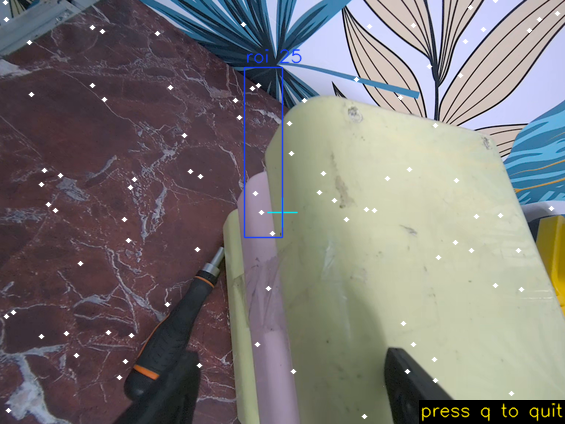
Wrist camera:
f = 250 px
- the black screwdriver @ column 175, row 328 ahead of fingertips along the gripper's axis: 11.0 centimetres
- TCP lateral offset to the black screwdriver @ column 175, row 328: left 11.4 centimetres
